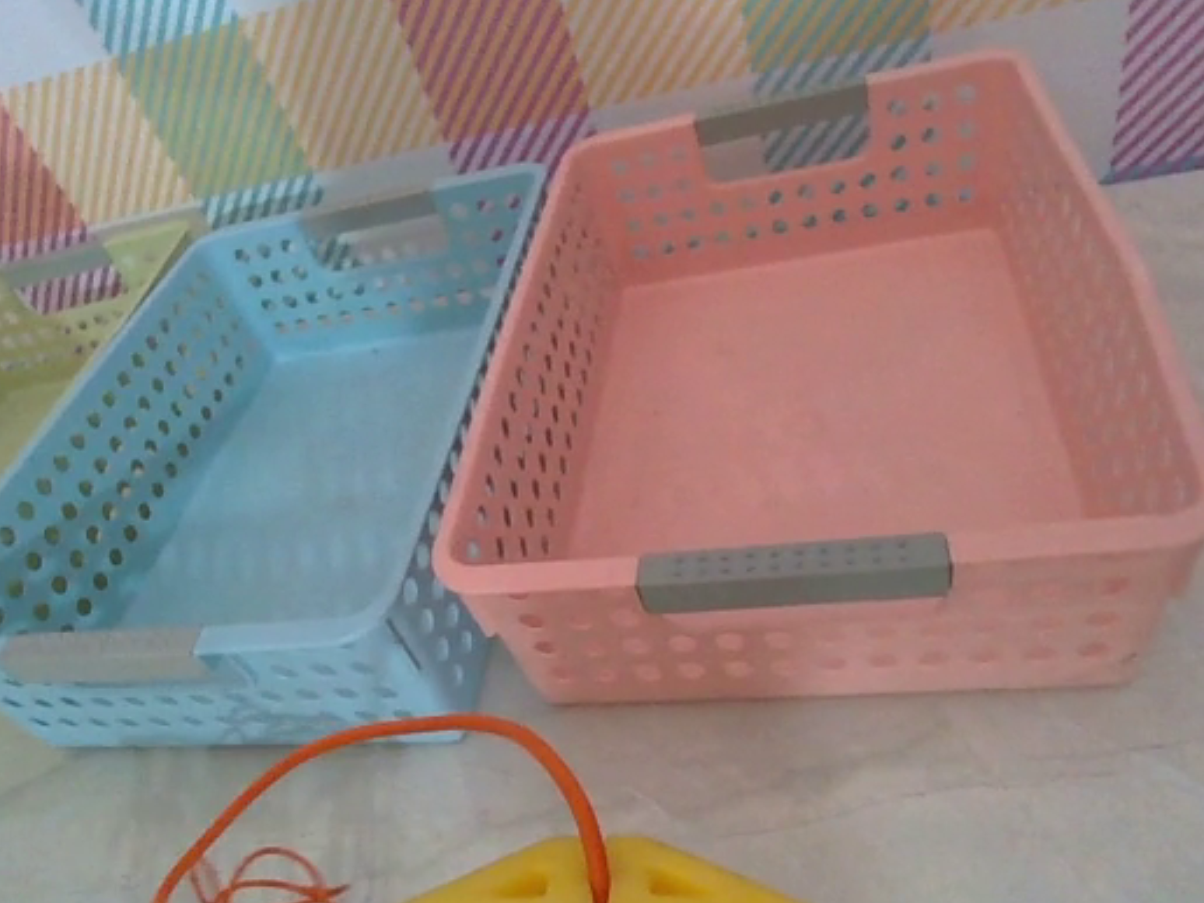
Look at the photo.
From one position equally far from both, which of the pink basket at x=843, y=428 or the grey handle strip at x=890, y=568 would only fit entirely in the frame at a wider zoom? The pink basket.
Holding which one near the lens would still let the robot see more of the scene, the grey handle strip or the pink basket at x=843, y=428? The grey handle strip.
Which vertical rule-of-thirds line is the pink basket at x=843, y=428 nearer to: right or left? Right.
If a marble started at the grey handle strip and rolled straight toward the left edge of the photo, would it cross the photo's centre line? Yes.
